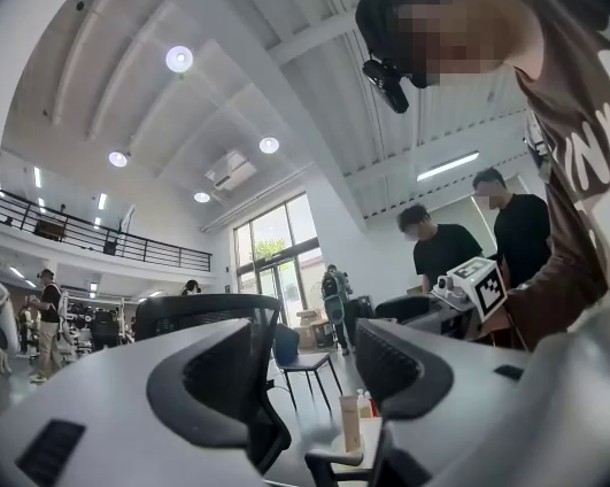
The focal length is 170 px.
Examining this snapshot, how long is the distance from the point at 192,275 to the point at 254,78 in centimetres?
642.6

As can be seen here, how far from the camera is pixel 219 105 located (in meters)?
3.449

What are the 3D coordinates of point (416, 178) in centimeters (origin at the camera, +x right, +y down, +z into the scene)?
(173.5, -100.0, 233.2)

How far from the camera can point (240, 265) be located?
6.281 m

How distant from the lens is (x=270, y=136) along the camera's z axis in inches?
175.34

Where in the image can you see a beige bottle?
(349, 425)

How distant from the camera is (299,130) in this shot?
55.43 inches

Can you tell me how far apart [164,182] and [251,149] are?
393.7 cm

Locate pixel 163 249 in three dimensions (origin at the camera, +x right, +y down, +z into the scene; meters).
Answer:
(-4.920, 0.254, 5.064)

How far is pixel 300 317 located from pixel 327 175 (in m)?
3.569

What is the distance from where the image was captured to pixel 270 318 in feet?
1.880

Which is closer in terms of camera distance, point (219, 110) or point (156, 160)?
point (219, 110)

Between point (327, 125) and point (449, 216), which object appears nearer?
point (327, 125)

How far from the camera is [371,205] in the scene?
3.651 meters

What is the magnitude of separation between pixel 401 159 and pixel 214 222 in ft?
21.389

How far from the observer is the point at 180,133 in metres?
4.030

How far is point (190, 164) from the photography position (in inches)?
200.49

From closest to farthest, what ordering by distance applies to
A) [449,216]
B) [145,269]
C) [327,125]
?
1. [327,125]
2. [449,216]
3. [145,269]
